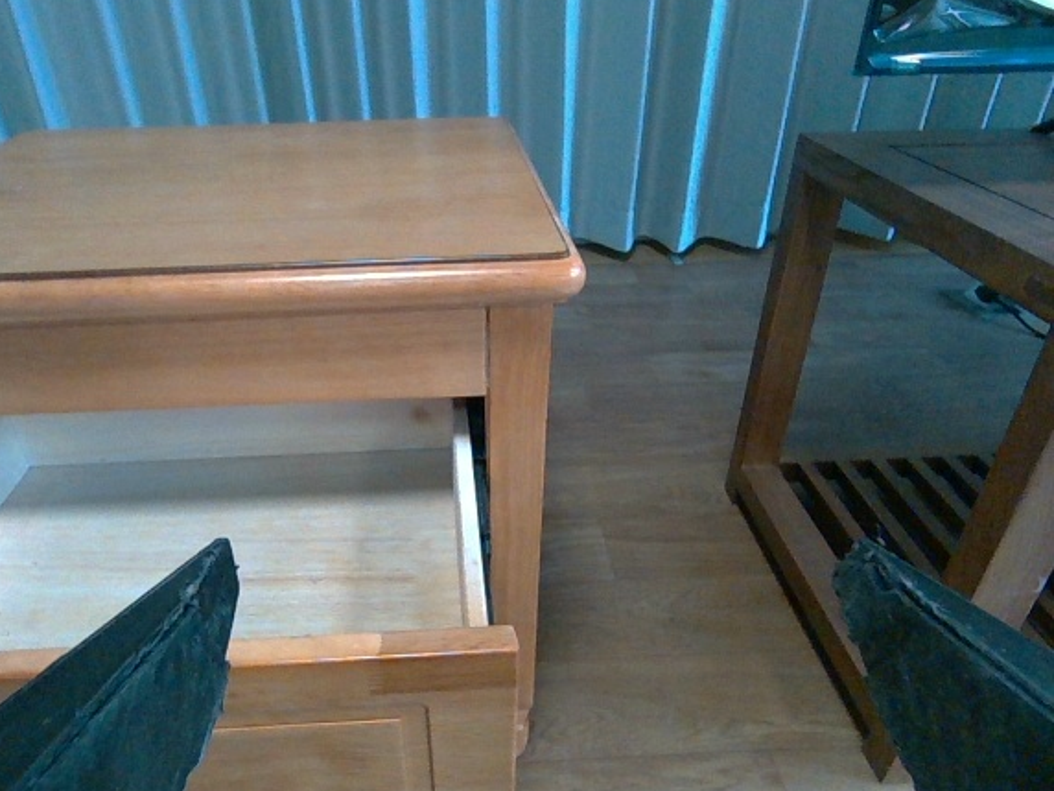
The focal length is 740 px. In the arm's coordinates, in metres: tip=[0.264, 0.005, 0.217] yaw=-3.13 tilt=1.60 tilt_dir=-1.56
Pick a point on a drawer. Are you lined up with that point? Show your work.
Drawer: at (336, 677)
Going straight down, the gripper lands: below the picture
Error right in the picture ≈ -0.067 m
Error up in the picture ≈ 0.129 m
Picture right, in the arm's axes = (cos(yaw), sin(yaw)) = (cos(-3.13), sin(-3.13)) = (-1.000, -0.012)
Picture up, in the arm's axes = (-sin(yaw), cos(yaw)) = (0.012, -1.000)
Move = error right · picture right + error up · picture up = -0.067 · (-1.000, -0.012) + 0.129 · (0.012, -1.000) = (0.069, -0.128) m
New position = tip + move = (0.264, 0.005) + (0.069, -0.128) = (0.333, -0.123) m
Length of the move = √(0.069² + (-0.128)²) = 0.145 m
Lined up (within 0.02 m)? 0.145 ≥ 0.02, so no
